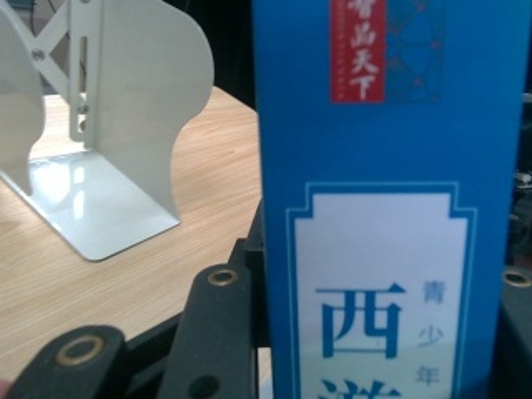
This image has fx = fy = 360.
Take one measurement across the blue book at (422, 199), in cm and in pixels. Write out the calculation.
Actual size ≈ 3.7 cm
Endpoints: (265, 199), (509, 199)
Size in pixels = 509 − 265 = 244 px
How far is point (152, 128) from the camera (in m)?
0.32
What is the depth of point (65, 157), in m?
0.35
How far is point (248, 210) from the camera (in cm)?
38.9
